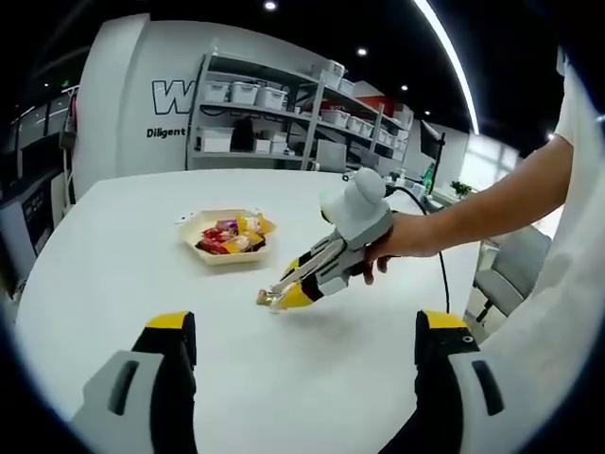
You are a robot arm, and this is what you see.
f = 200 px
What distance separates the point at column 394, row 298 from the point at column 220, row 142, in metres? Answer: 2.243m
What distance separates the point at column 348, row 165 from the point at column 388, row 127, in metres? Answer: 1.789m
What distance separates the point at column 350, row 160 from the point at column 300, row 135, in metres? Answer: 1.356m
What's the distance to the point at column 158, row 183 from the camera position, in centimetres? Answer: 66.1cm
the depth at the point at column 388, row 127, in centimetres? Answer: 404.3cm
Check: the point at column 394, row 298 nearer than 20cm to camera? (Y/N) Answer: N
